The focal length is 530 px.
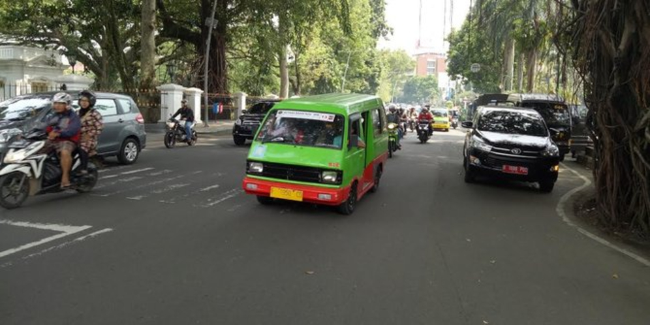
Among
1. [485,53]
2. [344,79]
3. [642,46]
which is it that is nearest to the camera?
[642,46]

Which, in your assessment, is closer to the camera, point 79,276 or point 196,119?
point 79,276

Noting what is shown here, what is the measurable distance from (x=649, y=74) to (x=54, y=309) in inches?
292

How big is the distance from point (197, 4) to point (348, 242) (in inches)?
1105

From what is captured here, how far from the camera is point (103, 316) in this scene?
13.1 ft

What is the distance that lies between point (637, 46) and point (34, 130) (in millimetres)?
8981

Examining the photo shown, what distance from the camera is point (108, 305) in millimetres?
4184

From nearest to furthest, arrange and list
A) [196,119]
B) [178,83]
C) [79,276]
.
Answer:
[79,276] → [196,119] → [178,83]

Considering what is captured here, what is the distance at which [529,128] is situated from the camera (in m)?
11.9

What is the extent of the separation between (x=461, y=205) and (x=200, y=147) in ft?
35.5

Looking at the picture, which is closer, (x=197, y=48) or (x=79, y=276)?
(x=79, y=276)

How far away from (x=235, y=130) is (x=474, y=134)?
9.48m

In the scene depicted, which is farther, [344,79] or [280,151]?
[344,79]

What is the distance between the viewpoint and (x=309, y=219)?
750 centimetres

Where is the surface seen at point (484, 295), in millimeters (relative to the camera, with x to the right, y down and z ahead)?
(1450, 1213, 4793)

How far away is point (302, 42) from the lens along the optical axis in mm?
35500

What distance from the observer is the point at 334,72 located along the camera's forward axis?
187ft

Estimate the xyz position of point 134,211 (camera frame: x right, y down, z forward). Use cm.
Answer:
(-272, 70, 752)

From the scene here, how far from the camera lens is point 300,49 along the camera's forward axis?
31.4 m

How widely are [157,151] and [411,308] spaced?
13.0m

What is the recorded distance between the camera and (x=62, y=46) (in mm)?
32188

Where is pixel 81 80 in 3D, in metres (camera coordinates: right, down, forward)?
(-10.45, -3.52, 22.67)

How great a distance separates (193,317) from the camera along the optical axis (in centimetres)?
404
